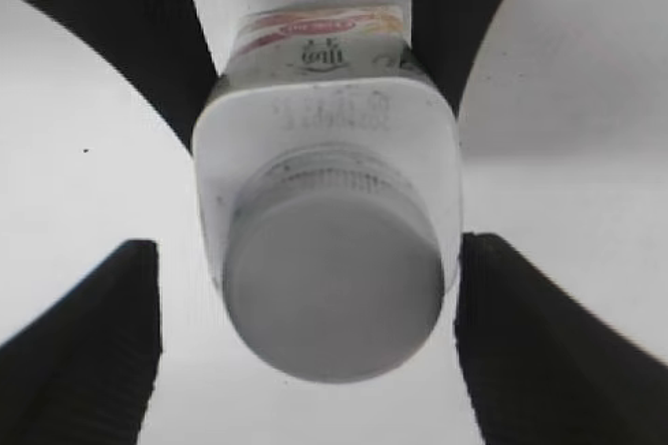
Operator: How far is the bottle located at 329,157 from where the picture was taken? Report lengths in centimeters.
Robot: Estimated at 12.2 cm.
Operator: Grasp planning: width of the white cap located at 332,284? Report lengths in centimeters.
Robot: Roughly 3.7 cm.
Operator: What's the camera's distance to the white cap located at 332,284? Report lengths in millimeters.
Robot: 113 mm, roughly.
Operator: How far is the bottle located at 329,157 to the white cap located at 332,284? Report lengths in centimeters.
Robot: Around 2.3 cm.
